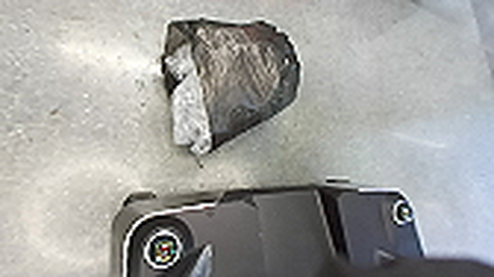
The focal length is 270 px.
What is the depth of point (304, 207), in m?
0.604
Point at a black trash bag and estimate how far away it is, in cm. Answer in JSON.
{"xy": [233, 66], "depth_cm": 58.7}
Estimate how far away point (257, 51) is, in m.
0.614
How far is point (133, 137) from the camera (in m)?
0.699
